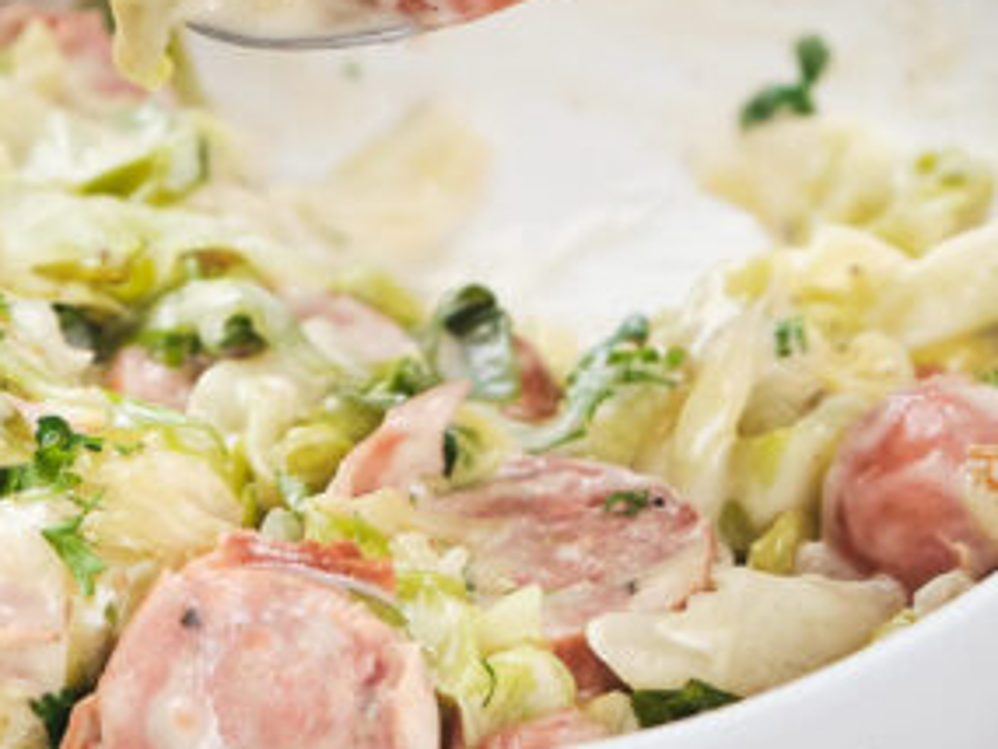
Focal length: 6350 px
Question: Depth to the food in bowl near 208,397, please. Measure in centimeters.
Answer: Roughly 57.6 centimeters

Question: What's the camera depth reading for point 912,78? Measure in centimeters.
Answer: Roughly 63.6 centimeters

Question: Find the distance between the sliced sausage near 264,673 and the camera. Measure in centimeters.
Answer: Roughly 53.2 centimeters

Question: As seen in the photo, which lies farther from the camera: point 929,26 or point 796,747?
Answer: Point 929,26

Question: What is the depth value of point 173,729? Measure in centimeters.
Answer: Roughly 53.0 centimeters

